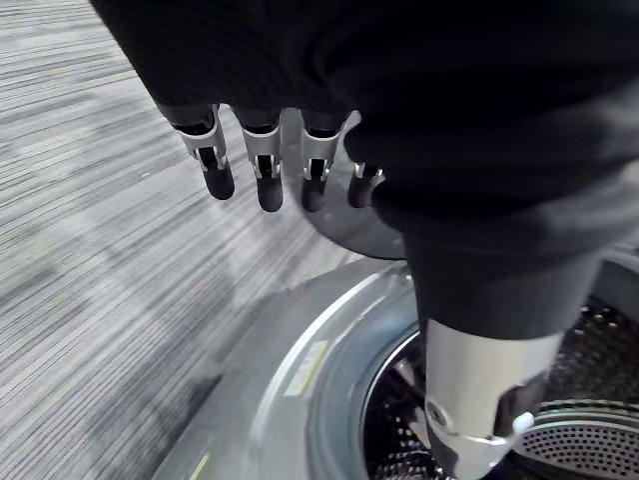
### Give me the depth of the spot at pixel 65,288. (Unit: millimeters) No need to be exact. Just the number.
457

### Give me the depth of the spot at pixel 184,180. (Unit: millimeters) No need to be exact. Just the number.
651

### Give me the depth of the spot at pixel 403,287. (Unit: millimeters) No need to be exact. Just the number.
430

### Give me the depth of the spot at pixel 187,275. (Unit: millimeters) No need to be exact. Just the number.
584

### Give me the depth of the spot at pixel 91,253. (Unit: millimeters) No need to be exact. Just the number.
494

